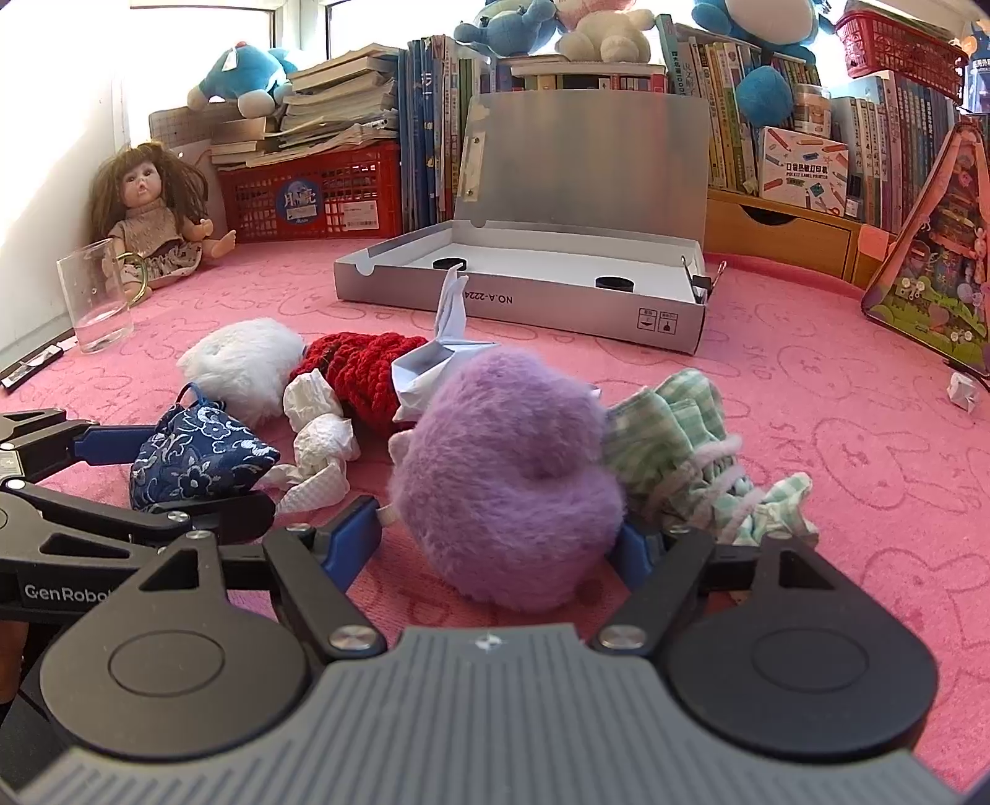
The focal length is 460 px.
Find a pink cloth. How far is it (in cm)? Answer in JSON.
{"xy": [830, 395], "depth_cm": 24.3}
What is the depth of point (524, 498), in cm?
12.4
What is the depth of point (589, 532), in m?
0.123
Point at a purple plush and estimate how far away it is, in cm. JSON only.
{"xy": [503, 493], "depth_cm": 12.3}
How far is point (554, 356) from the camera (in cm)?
28.8
